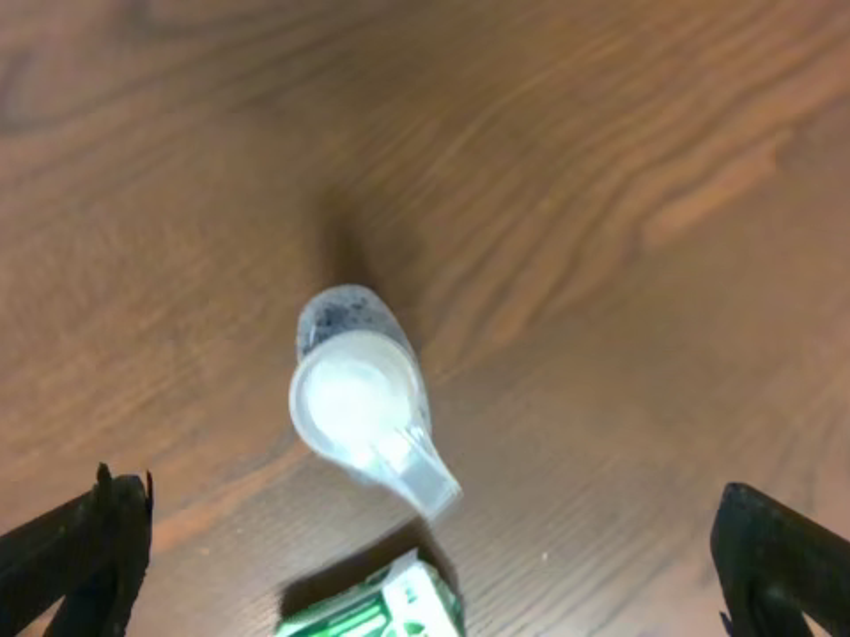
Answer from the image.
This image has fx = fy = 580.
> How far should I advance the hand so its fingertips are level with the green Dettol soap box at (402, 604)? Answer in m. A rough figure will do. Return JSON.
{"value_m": 0.13}
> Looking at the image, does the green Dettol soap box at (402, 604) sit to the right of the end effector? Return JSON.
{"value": false}
